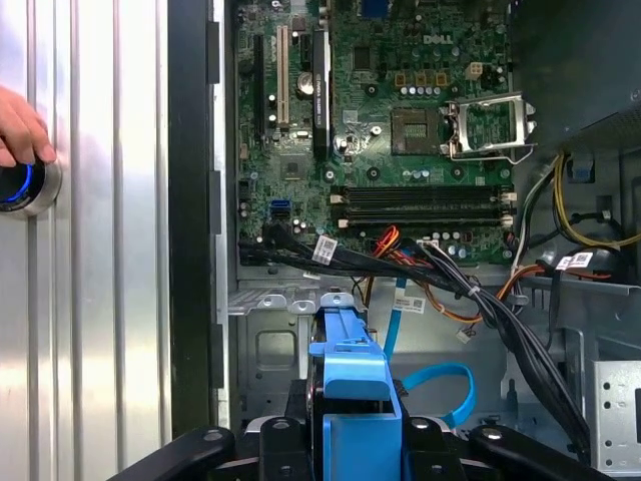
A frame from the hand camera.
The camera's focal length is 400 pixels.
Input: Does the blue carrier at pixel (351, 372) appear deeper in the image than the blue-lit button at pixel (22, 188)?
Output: No.
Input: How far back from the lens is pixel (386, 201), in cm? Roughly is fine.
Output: ~35 cm.
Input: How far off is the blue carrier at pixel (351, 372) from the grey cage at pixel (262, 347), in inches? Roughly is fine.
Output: ~10 in.
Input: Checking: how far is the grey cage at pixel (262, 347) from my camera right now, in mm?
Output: ~363 mm.
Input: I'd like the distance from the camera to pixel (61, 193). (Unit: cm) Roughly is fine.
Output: ~37 cm.
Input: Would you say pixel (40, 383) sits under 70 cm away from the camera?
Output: Yes.
